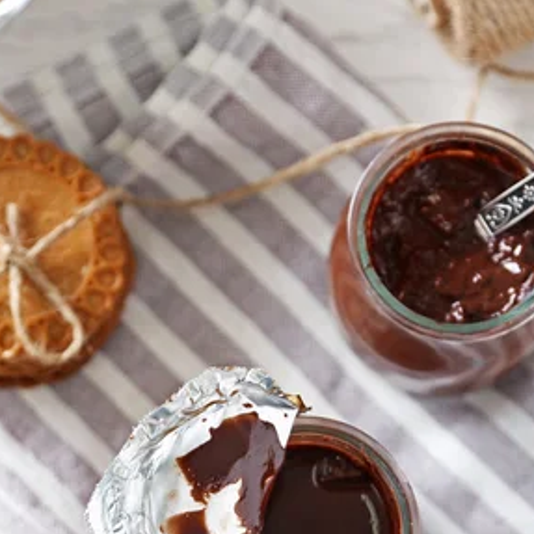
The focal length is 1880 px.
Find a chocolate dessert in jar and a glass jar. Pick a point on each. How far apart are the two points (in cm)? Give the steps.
Chocolate dessert in jar: pixel (263, 520), depth ≈ 56.9 cm
Glass jar: pixel (415, 332), depth ≈ 58.4 cm
Gap across the image ≈ 7.4 cm
Depth gap = 58.4 - 56.9 = 1.5 cm
Distance = sqrt(gap across the image^2 + depth gap^2) = sqrt(7.4^2 + 1.5^2) = 7.6 cm
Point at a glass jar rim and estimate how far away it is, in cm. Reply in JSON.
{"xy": [404, 520], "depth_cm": 56.9}
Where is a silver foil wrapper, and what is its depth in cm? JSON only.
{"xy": [166, 486], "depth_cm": 55.1}
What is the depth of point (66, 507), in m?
0.638
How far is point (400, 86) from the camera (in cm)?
67.3
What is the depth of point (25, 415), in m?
0.641
